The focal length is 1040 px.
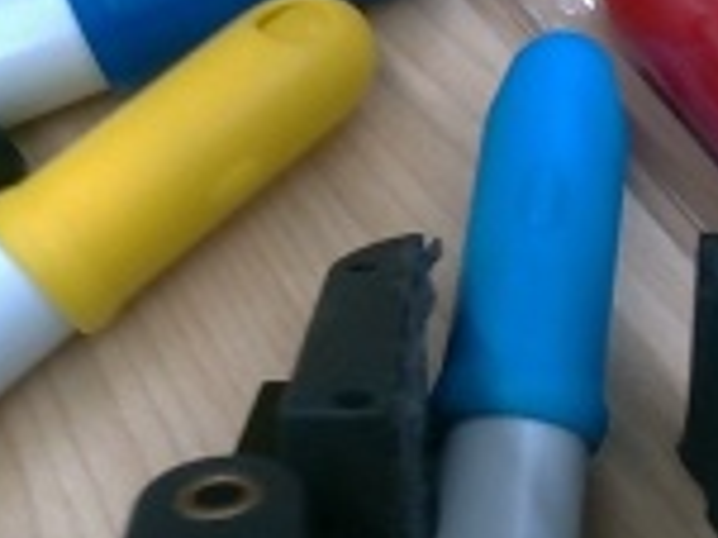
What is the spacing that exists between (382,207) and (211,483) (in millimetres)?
60

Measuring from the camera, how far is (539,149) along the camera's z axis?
0.095 meters

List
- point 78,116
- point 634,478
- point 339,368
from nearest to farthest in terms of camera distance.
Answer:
point 339,368
point 634,478
point 78,116

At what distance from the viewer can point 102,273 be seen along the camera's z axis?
10.8 cm

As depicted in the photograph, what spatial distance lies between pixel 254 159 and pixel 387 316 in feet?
0.133

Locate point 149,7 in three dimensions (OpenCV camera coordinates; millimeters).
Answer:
(-24, -30, 122)

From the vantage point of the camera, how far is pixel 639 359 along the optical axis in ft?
0.364

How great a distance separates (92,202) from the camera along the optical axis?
0.357 feet

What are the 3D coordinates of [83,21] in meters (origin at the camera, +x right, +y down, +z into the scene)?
(-0.031, -0.028, 0.121)

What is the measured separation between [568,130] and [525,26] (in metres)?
0.039

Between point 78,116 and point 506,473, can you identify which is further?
point 78,116

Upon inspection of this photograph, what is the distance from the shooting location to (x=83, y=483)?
112mm

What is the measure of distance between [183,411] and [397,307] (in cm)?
4.2

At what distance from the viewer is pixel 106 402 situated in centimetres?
11.6

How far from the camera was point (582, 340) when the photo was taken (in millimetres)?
88

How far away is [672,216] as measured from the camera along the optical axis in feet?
0.387

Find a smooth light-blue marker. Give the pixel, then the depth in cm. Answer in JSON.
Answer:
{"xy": [534, 249], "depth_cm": 9.0}

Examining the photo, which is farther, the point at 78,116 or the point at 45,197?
the point at 78,116
